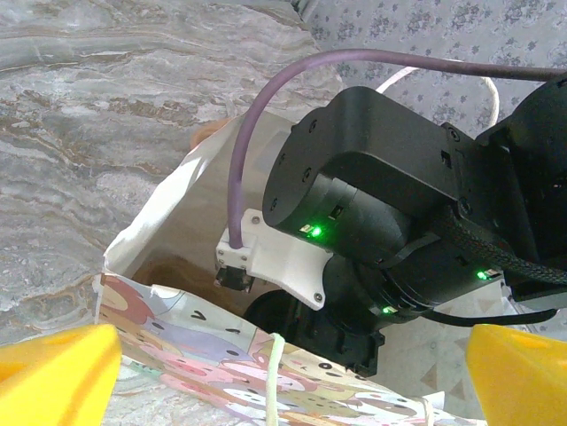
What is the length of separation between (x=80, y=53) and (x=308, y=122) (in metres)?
0.461

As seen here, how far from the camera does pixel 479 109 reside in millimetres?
645

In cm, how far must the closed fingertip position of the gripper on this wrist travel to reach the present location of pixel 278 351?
5.5

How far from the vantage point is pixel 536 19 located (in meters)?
0.546

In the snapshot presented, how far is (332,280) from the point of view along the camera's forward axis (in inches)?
8.37

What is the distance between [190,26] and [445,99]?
49.6 centimetres

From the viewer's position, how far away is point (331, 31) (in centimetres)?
81.7

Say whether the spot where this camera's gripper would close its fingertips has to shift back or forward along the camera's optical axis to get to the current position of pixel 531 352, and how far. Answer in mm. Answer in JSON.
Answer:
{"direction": "back", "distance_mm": 21}

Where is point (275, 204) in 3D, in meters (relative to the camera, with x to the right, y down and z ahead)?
(-0.006, -0.004, 0.155)

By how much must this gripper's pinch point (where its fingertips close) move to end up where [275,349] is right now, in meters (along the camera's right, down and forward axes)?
(-0.007, 0.021, 0.050)

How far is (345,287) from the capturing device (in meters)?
0.205

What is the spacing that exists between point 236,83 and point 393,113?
0.501 metres

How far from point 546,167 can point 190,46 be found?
22.62 inches

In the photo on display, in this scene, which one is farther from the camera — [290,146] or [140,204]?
[140,204]

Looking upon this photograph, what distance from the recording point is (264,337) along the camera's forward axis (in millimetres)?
141

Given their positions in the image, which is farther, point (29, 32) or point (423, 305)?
point (29, 32)

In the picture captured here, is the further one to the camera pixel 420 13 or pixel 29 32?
pixel 420 13

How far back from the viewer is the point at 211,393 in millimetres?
297

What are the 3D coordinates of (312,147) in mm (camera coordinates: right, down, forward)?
(10, -26, 140)

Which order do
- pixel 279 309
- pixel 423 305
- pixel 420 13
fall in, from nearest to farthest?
pixel 423 305, pixel 279 309, pixel 420 13

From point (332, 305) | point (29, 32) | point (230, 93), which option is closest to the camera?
point (332, 305)

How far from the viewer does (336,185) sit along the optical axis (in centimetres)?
13.1

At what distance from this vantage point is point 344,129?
0.124 meters

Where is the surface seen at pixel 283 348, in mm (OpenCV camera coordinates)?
(-2, 55, 142)

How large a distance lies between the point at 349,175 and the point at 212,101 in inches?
18.38

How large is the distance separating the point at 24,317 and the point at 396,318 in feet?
1.080

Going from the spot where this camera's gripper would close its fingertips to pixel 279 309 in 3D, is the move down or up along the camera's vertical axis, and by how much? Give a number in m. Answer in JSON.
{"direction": "down", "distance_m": 0.032}
